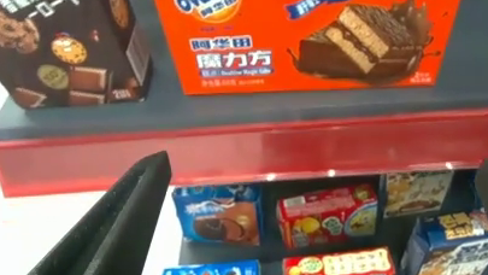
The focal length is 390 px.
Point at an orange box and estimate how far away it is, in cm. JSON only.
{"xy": [304, 30], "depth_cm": 23.2}
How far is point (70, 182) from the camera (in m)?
0.28
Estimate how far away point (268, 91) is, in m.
0.27
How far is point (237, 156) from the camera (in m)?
0.26
